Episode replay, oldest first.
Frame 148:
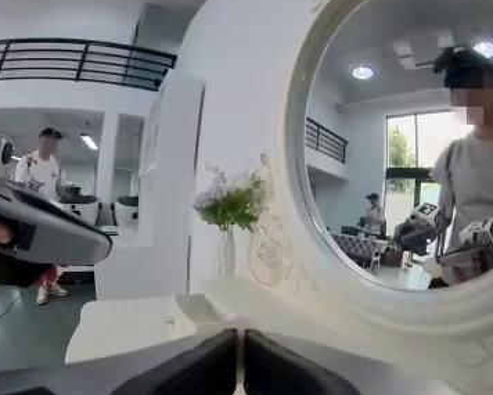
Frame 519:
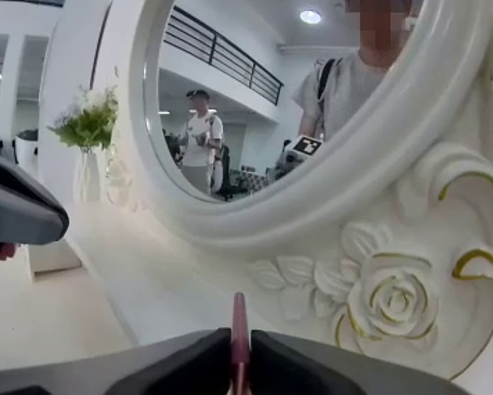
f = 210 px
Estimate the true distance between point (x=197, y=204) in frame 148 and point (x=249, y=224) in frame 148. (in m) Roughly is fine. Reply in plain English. My estimate is 0.15 m.
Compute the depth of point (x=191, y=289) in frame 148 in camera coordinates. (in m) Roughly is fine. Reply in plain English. Close to 1.23 m.
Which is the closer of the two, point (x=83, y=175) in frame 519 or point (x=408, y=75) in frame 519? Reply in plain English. Should be point (x=408, y=75) in frame 519.
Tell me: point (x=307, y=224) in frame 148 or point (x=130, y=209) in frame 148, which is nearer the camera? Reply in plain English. I'd say point (x=307, y=224) in frame 148.
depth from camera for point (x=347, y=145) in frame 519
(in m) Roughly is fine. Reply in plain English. Approximately 0.14 m.
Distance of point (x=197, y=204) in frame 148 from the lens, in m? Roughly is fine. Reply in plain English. I'd estimate 0.52 m.
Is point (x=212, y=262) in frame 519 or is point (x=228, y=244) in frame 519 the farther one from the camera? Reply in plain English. The farther one is point (x=212, y=262) in frame 519.
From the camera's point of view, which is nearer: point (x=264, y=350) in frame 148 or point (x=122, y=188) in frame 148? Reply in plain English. Point (x=264, y=350) in frame 148 is in front.
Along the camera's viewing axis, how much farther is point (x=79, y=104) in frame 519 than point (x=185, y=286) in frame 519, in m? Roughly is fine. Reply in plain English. Point (x=79, y=104) in frame 519 is farther by 0.16 m.
